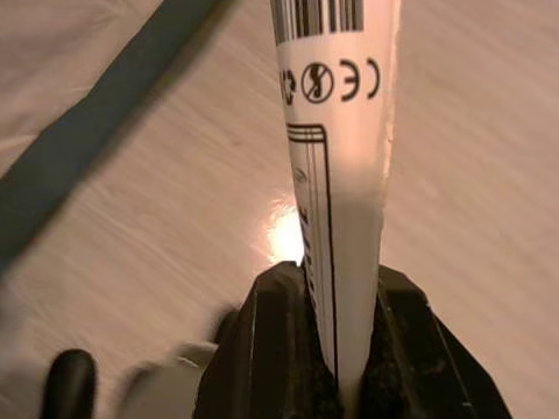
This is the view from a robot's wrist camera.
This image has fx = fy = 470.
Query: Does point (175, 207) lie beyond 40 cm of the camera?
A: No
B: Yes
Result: B
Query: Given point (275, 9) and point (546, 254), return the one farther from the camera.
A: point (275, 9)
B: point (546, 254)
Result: B
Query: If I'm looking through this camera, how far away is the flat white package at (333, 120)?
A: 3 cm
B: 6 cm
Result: B
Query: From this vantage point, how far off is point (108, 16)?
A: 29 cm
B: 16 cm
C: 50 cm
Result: C
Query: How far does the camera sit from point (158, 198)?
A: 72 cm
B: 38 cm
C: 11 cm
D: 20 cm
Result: A
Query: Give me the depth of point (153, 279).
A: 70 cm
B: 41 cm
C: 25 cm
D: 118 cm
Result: A
